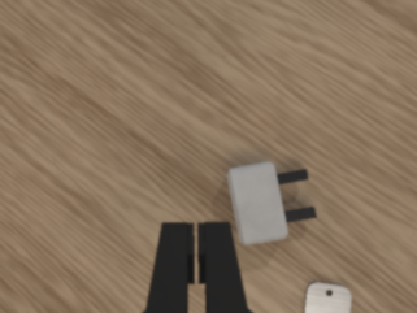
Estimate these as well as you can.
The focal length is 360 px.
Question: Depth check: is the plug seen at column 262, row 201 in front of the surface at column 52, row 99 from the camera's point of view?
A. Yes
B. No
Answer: A.

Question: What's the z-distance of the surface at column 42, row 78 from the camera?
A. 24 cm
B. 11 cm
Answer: A.

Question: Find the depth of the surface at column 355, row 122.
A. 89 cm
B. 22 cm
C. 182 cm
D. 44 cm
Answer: B.

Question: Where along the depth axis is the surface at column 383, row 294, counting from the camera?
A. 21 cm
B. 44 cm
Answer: A.

